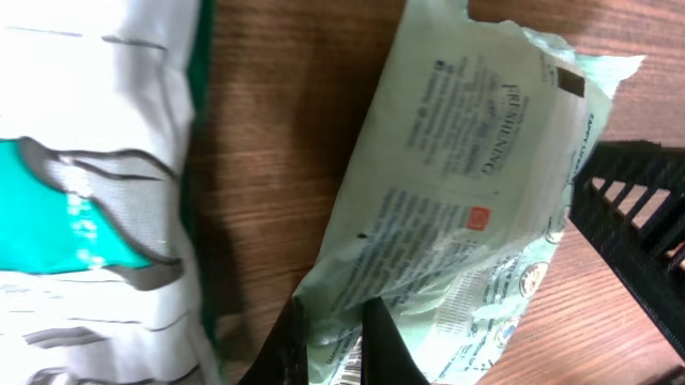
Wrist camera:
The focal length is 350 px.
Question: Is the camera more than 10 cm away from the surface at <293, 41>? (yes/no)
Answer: no

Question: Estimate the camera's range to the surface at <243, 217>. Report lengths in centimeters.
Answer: 8.5 cm

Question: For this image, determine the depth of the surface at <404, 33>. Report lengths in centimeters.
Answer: 7.5 cm

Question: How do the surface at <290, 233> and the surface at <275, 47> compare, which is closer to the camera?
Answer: the surface at <275, 47>

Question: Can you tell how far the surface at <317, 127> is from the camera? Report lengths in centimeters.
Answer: 8.3 cm

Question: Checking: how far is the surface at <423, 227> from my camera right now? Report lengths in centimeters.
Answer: 8.0 cm

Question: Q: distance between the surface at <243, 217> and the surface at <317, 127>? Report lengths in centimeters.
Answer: 2.8 cm

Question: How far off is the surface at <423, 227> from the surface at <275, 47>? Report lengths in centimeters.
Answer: 5.1 cm

